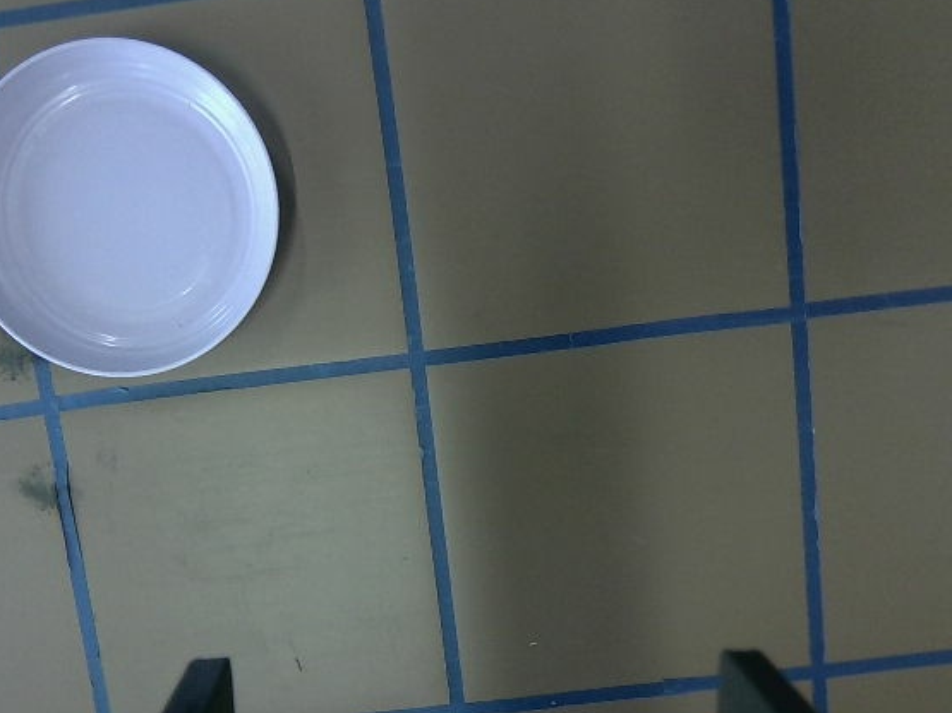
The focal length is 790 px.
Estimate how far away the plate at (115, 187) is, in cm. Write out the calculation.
Physical size ≈ 20.0 cm
Edges: (113, 38), (113, 376)
Size in the image = 376 − 38 = 338 px
Distance from the camera = focal length × physical size ÷ size in the image = 790 × 20.0 ÷ 338 = 46.7 cm
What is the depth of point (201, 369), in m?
0.508
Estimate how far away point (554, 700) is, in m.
0.530
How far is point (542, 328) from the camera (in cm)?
50.0
